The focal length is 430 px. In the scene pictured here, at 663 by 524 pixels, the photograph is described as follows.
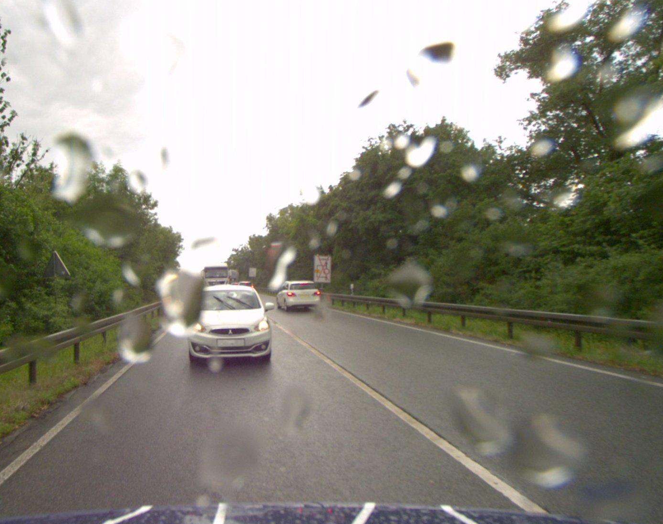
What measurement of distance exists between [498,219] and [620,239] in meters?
4.44

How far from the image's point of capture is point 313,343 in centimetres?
1151

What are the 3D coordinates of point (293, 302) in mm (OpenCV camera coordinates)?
(-1937, 1909, 20314)

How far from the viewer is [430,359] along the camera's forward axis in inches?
371

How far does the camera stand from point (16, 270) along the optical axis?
9.76 metres

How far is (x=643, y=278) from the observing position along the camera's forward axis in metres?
10.7

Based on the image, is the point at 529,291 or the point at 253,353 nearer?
the point at 253,353

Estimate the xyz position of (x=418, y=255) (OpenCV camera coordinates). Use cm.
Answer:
(437, -31, 2607)

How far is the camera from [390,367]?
8612 mm

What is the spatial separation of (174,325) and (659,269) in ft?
45.5

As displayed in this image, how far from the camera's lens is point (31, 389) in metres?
5.44

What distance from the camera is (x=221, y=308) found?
10.5 meters

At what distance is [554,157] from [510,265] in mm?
13180

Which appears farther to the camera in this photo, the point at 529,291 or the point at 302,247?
the point at 302,247

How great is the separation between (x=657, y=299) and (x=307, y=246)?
33735 millimetres

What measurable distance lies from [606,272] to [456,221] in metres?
9.45

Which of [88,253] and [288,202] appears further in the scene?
[288,202]

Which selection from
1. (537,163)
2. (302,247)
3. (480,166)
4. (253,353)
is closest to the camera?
(253,353)

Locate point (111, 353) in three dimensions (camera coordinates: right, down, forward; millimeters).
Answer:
(-5047, 2090, 9011)

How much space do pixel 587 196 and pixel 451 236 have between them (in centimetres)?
726

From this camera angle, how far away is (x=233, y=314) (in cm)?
910

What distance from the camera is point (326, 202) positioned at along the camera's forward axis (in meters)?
35.3

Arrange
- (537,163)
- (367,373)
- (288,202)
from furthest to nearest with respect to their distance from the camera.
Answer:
(288,202) > (537,163) > (367,373)
